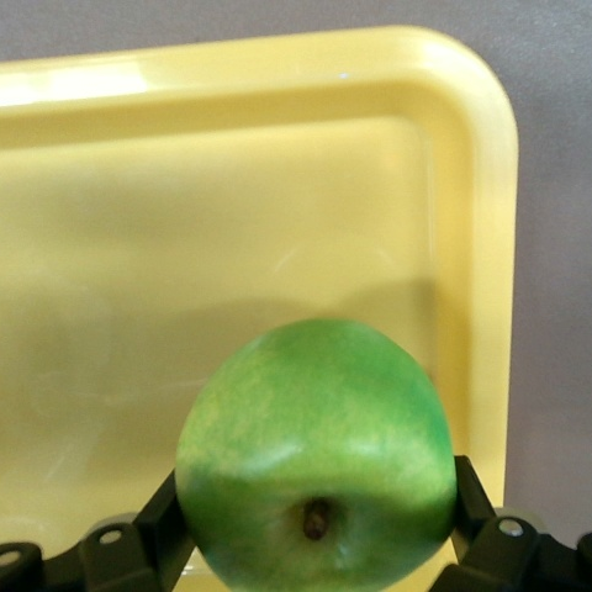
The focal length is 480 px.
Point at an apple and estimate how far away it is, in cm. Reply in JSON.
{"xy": [316, 432], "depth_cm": 11.0}
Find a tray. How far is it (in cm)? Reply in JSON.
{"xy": [489, 247], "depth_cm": 15.2}
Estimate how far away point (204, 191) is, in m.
0.177
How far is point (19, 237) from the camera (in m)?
0.185
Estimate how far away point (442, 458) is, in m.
0.120
